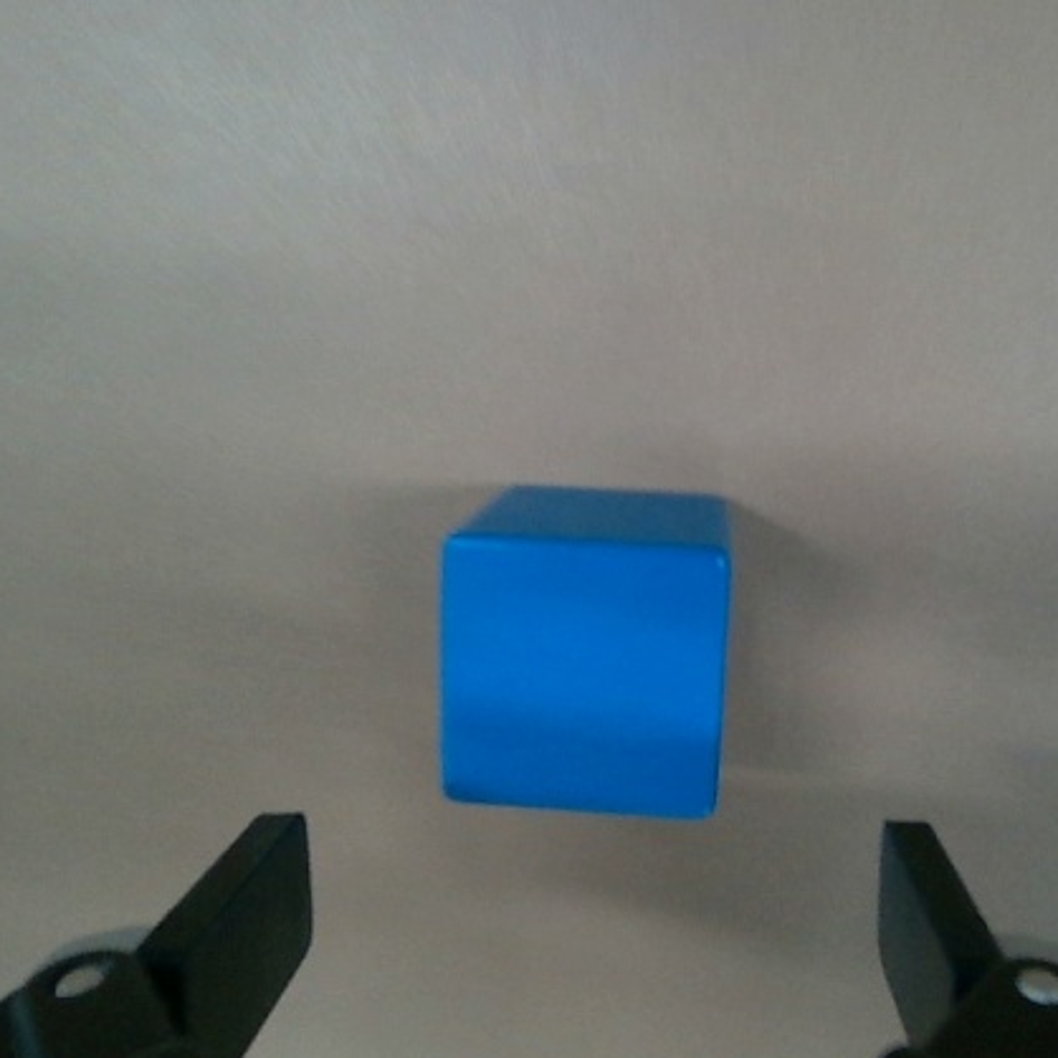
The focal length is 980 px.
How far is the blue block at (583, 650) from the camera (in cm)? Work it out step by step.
True size ≈ 4.7 cm
Endpoints: (441, 643), (724, 658)
Size in pixels = √((724 − 441)² + (658 − 643)²) = 283 px
Distance = focal length × true size / size in pixels = 980 × 4.7 / 283 = 16.3 cm
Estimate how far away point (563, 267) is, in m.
0.199
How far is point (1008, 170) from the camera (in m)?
0.191
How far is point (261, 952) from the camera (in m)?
0.133
